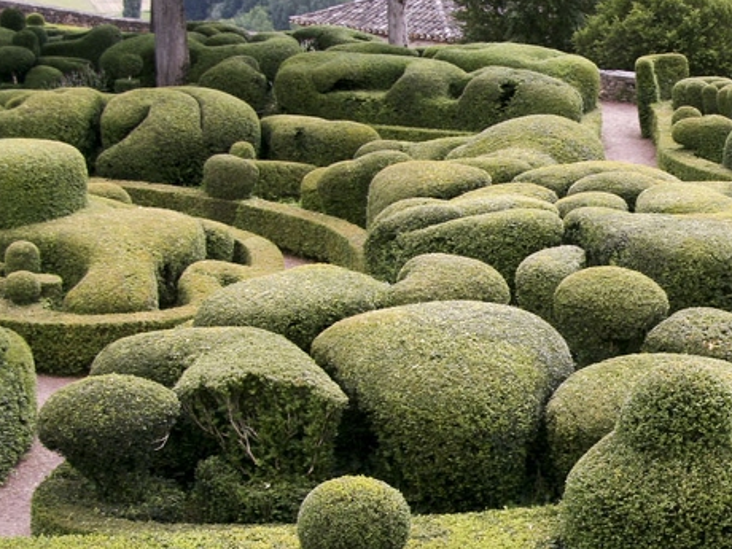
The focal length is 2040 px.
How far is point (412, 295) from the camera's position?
1614 cm

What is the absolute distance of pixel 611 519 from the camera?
11.2m

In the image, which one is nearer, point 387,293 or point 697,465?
point 697,465

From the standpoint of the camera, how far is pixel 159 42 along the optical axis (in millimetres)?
31635

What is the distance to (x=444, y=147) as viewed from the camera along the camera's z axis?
23.7m

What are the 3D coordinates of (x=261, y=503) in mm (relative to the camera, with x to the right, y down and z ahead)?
(-667, 1464, 13109)

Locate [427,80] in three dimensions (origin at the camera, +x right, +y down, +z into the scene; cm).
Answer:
(78, -266, 2862)

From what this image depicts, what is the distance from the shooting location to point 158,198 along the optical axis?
24.0 metres

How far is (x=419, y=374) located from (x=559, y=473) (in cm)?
117

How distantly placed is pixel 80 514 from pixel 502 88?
16.3 m

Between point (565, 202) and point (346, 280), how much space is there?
12.4ft

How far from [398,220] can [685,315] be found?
359cm

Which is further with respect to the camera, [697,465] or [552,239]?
[552,239]

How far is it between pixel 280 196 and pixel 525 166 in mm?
3944

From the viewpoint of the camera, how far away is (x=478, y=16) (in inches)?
1628

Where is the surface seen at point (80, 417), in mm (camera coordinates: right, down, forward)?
(-1810, 915, 12930)

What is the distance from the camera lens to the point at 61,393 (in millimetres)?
13063

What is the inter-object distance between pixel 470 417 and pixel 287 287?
2.66m

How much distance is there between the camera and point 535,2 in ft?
134

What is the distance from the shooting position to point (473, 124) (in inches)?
1113
